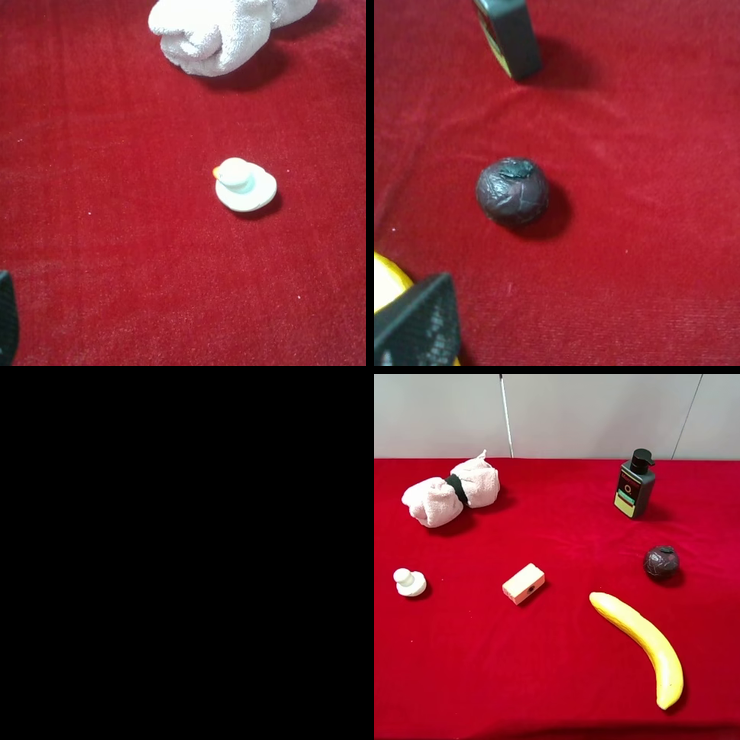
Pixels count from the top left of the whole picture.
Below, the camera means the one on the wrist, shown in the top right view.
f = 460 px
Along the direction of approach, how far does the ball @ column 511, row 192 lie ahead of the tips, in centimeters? I'd say 23.4 cm.
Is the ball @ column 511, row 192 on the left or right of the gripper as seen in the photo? I'd say left.
